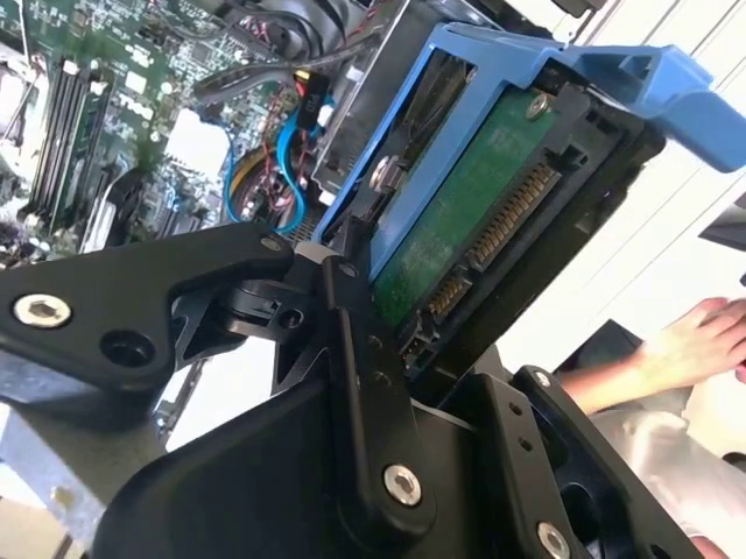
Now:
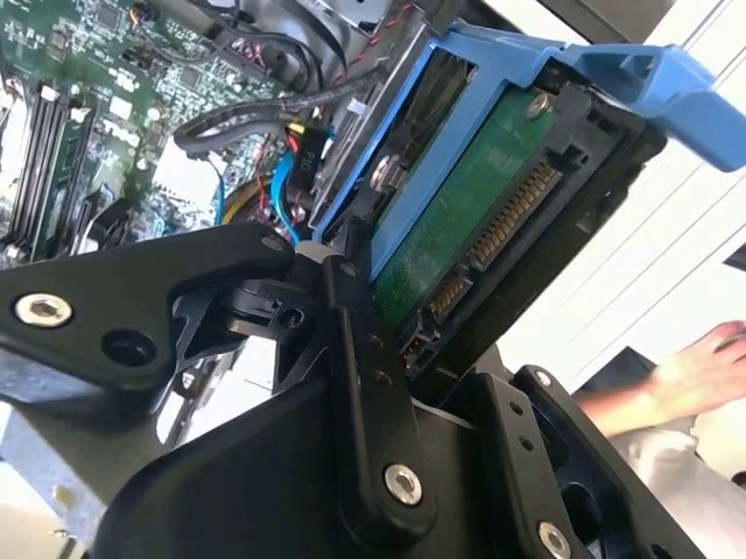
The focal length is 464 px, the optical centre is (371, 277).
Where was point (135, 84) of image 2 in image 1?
[150, 60]
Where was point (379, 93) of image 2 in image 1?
[374, 57]
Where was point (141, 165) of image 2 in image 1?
[154, 138]
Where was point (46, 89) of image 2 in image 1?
[67, 63]
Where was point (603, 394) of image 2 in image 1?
[589, 369]
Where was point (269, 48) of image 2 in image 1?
[274, 25]
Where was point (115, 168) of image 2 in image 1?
[130, 140]
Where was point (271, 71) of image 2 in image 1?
[275, 47]
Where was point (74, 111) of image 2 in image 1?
[93, 84]
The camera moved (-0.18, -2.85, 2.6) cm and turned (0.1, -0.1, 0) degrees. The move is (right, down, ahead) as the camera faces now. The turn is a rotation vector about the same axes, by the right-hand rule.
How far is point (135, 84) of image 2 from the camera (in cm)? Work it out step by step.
In image 1: (150, 60)
Lens distortion: small
Without the rotation = (150, 60) rotated by (-0.1, 0.1, 0) degrees = (151, 61)
Parallax in y = 61 − 84 = -23 px
Pixels from centre = 61 − 277 = -216 px
Depth = (focal length × move down − pixels from centre × move ahead) ÷ parallax = (464 × (-2.85) − (-216) × 2.6) ÷ (-23) = (-1322.4 − (-561.6)) ÷ (-23) = -760.8 ÷ (-23) = 33.1 cm
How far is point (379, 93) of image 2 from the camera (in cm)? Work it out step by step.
In image 1: (374, 57)
Lens distortion: small
Without the rotation = (374, 57) rotated by (-0.1, 0.1, 0) degrees = (375, 58)
Parallax in y = 58 − 93 = -35 px
Pixels from centre = 58 − 277 = -219 px
Depth = (focal length × move down − pixels from centre × move ahead) ÷ parallax = (464 × (-2.85) − (-219) × 2.6) ÷ (-35) = (-1322.4 − (-569.4)) ÷ (-35) = -753 ÷ (-35) = 21.5 cm
